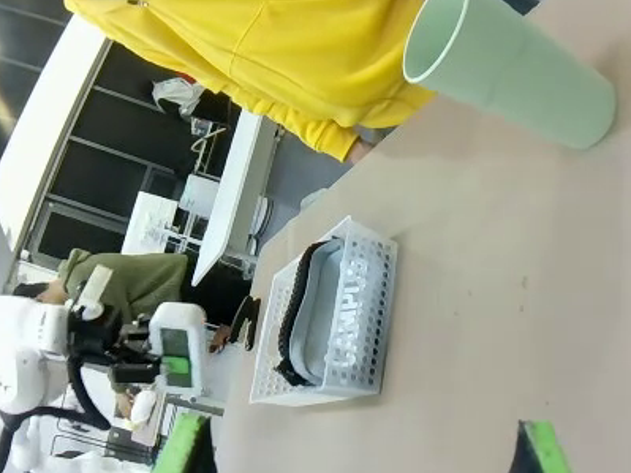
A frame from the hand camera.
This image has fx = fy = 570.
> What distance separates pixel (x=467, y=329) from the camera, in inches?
Depth: 20.1 in.
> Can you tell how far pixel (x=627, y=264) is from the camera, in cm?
Around 35.1 cm.
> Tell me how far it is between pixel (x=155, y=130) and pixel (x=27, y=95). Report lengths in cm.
163.9 cm
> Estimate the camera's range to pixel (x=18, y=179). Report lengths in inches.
238.8 in.
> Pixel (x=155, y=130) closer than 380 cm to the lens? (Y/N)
N
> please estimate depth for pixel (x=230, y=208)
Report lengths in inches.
That's 87.2 in.
